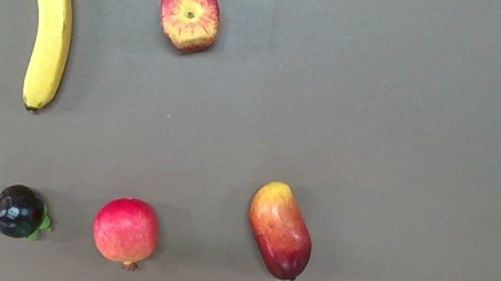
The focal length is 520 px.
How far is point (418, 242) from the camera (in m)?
0.68
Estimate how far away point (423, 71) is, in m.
0.62
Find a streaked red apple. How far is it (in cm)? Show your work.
Location: (189, 3)
Edge pixels: (161, 16), (219, 16)
Size in pixels = 219 - 161 = 58 px
Physical size ≈ 6.1 cm
Distance = focal length × physical size / size in pixels = 520 × 6.1 / 58 = 54.7 cm
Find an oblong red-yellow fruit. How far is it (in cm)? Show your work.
Location: (277, 226)
Edge pixels: (263, 186), (297, 275)
Size in pixels = √((297 - 263)² + (275 - 186)²) = 95 px
Physical size ≈ 11.4 cm
Distance = focal length × physical size / size in pixels = 520 × 11.4 / 95 = 62.4 cm
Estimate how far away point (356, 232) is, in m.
0.67
